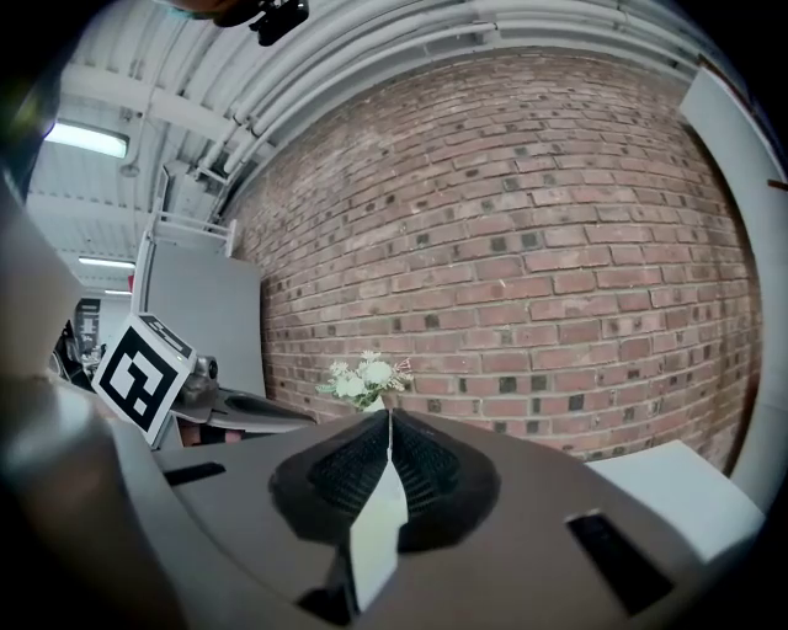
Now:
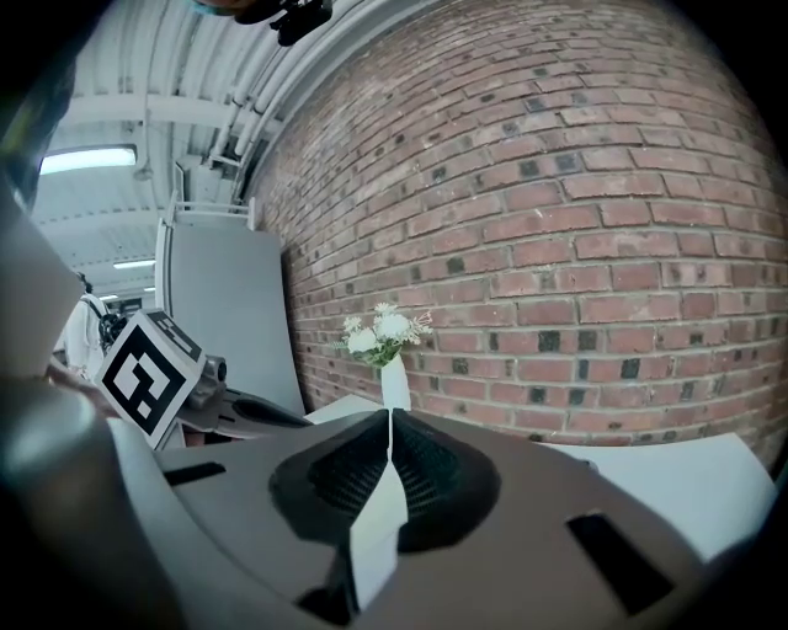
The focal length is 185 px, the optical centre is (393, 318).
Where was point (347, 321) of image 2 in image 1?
[335, 366]
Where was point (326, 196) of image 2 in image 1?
[314, 237]
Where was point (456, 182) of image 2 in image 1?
[436, 250]
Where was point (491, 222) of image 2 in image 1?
[463, 287]
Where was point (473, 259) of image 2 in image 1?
[447, 317]
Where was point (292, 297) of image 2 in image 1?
[267, 329]
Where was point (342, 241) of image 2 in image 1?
[327, 285]
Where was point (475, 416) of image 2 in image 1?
hidden
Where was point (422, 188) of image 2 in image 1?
[407, 251]
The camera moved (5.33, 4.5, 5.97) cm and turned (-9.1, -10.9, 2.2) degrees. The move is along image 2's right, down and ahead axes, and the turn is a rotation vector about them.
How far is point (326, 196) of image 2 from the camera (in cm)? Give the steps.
In image 1: (314, 237)
Lens distortion: too large to triangulate
Depth ≈ 63.1 cm
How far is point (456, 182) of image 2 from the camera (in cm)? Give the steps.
In image 1: (436, 250)
Lens distortion: too large to triangulate
Depth ≈ 35.7 cm
